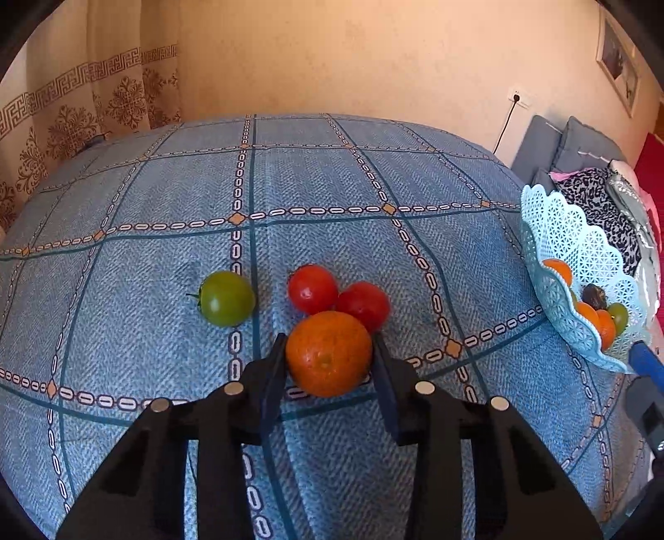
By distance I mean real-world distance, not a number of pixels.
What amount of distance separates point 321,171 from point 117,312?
20.8 cm

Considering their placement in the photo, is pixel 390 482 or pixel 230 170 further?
pixel 230 170

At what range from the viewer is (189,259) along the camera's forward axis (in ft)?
0.492

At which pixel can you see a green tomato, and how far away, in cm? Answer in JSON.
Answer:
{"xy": [226, 298], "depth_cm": 11.6}

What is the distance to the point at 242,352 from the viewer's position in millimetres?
120

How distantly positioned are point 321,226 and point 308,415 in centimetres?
13.0

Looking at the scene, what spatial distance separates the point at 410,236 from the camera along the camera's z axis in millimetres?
193

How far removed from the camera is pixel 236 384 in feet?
0.255

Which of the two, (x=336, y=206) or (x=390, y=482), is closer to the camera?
(x=390, y=482)

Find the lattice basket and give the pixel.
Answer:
(581, 249)

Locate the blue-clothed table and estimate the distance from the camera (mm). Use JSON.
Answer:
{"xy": [291, 187], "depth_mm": 207}

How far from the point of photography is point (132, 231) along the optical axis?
0.500 ft

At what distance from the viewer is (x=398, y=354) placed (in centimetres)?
13.2

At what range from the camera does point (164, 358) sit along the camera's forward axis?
0.109m

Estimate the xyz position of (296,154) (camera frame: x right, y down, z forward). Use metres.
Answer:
(-0.035, -0.128, 0.249)

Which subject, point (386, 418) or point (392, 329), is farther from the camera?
point (392, 329)

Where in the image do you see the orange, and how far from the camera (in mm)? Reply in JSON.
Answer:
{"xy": [329, 353], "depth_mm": 96}

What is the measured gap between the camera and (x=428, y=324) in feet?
0.481

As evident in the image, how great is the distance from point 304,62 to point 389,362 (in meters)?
1.000

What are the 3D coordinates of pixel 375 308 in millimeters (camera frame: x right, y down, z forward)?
(23, 17, 126)

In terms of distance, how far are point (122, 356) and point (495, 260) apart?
11.03 inches
